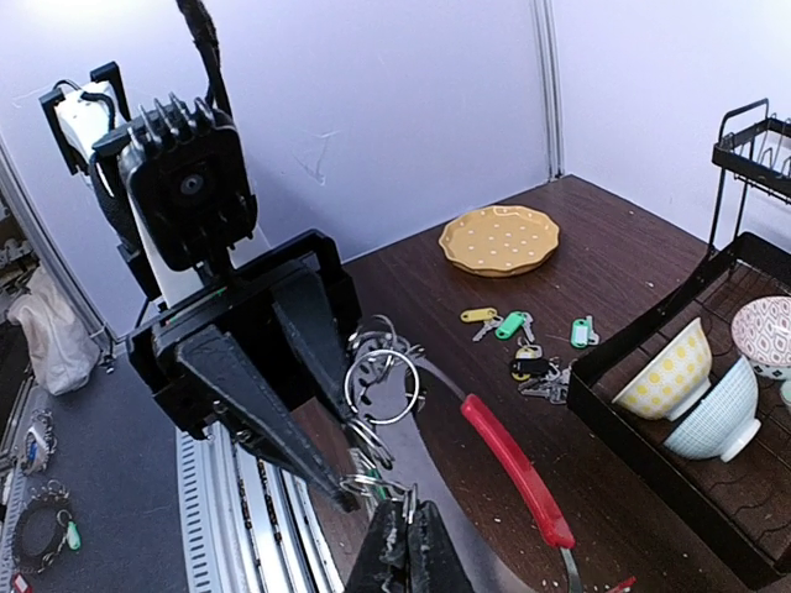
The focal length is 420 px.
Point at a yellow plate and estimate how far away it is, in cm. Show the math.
Position in the image: (496, 241)
Edges: (439, 241), (558, 241)
Apparent span = 558 - 439 = 119 px
Physical span ~ 19.4 cm
Depth = focal length * physical span / apparent span = 420 * 19.4 / 119 = 68.5 cm
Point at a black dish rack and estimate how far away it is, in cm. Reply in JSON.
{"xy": [732, 503], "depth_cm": 26.7}
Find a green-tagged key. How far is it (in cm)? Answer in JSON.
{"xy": [509, 326], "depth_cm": 52.5}
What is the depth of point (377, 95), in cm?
67.7
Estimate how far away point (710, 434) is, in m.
0.266
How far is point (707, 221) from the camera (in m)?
0.564
